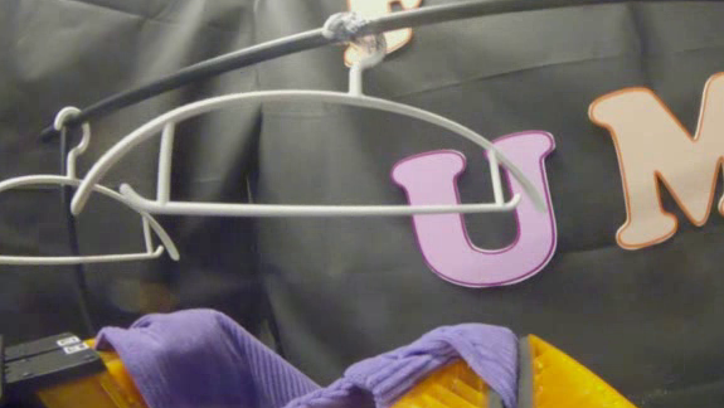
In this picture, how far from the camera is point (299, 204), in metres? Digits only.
0.826

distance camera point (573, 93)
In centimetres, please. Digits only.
59.5

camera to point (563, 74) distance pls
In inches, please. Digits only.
23.8

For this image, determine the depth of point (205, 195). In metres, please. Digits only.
0.724

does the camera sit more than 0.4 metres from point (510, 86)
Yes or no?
yes

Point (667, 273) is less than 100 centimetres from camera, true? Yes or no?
yes

